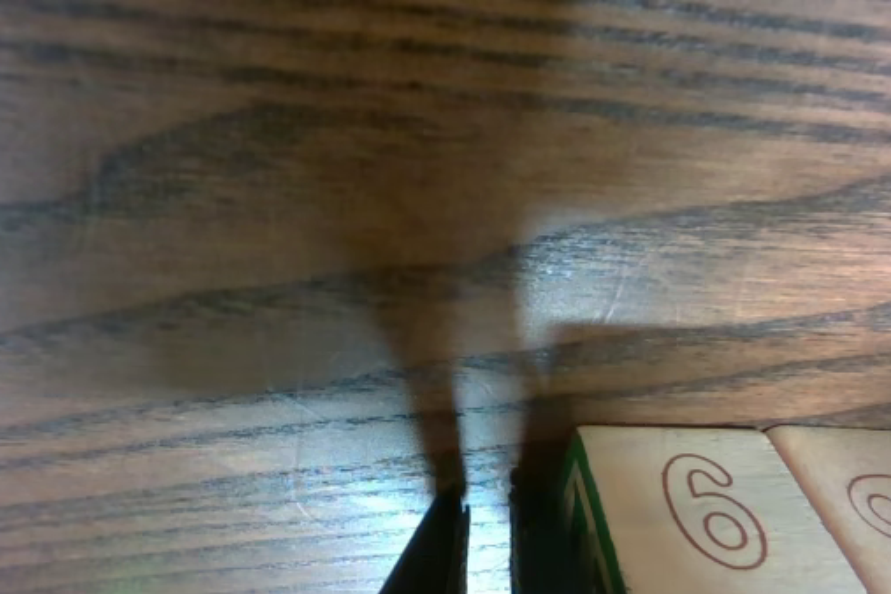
Input: The reddish-brown drawing at (723, 533) length, in cm?
Output: 1.7 cm
Input: Tell me the distance from the viewpoint to the reddish-brown drawing at (723, 533).
A) 7.4 cm B) 12.1 cm
Output: A
